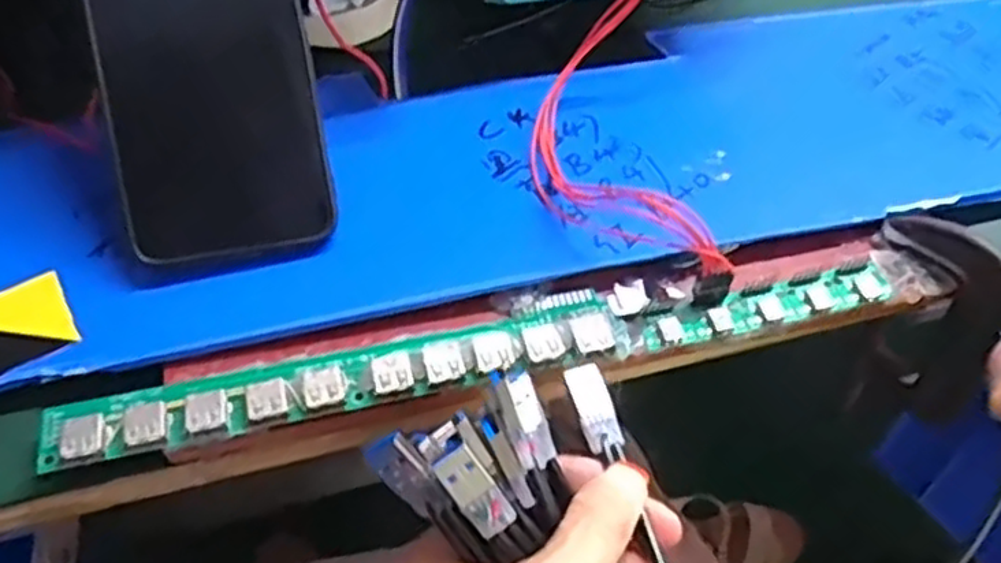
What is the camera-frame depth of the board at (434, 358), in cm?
31.3
